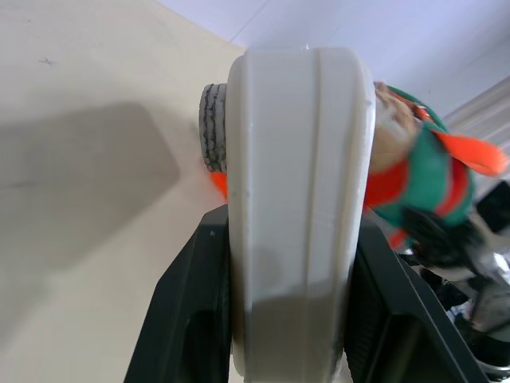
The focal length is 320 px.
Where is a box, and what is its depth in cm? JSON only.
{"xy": [299, 200], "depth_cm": 6.3}
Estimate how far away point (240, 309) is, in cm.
6.9
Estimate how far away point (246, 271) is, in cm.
6.6
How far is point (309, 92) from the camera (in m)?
0.06
